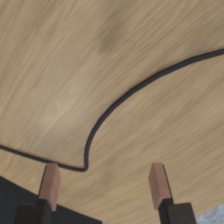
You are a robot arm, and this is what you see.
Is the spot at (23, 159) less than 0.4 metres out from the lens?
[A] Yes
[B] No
[A]
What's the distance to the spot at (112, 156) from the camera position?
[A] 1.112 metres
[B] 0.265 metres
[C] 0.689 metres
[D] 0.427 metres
[B]
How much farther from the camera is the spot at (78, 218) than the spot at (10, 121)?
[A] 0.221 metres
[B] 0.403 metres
[B]
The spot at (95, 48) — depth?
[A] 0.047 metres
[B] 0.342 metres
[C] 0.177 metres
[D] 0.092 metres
[C]
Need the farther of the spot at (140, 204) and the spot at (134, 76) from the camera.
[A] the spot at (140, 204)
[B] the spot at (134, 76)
[A]
